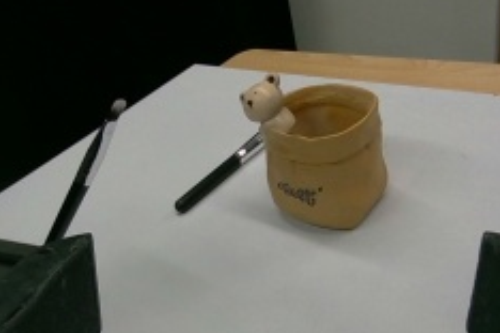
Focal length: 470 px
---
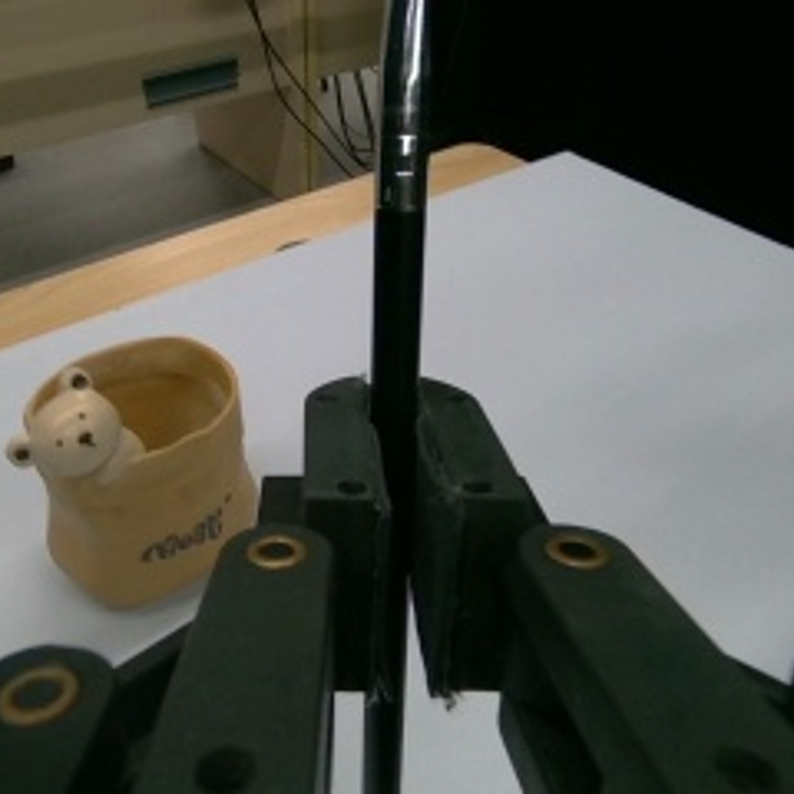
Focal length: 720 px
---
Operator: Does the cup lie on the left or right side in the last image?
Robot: Left.
